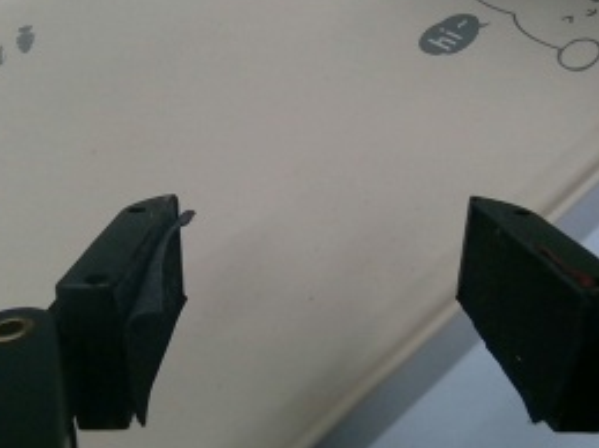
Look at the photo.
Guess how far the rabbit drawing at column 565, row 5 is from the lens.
25.5 centimetres

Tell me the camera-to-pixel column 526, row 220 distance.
9.5 centimetres

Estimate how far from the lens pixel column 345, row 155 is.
21.6 centimetres

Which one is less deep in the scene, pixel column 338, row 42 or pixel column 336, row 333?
Pixel column 336, row 333

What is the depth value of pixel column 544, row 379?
8.0 centimetres

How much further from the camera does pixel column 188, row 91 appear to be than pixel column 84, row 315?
17.1 centimetres

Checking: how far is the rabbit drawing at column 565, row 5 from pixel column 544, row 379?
24.0 centimetres

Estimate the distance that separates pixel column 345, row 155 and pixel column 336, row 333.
7.8 centimetres

